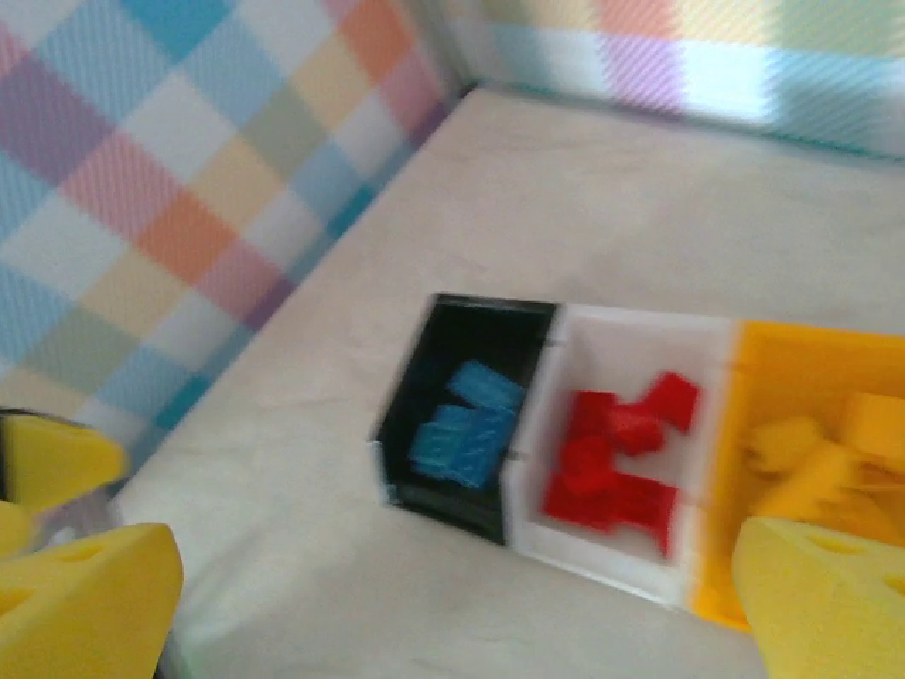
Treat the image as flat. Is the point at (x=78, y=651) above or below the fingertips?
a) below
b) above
a) below
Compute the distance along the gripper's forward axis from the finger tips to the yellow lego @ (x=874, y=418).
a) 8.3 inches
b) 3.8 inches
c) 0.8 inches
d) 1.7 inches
a) 8.3 inches
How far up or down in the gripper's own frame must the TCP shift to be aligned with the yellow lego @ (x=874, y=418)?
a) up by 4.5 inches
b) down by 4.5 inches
b) down by 4.5 inches
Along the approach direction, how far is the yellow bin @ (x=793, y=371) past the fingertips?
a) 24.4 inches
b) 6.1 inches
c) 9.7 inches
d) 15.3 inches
c) 9.7 inches
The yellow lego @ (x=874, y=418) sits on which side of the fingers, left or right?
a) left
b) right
b) right
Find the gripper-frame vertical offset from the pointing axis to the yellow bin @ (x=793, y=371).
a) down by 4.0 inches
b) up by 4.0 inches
a) down by 4.0 inches
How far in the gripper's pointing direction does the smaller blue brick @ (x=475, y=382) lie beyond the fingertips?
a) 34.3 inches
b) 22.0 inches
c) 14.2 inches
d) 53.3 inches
c) 14.2 inches
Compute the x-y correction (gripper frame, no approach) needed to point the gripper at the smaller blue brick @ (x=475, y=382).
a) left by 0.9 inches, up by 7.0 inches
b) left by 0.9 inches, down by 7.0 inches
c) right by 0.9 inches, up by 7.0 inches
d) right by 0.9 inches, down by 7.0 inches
d) right by 0.9 inches, down by 7.0 inches
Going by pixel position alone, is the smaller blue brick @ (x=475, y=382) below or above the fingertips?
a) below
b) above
b) above
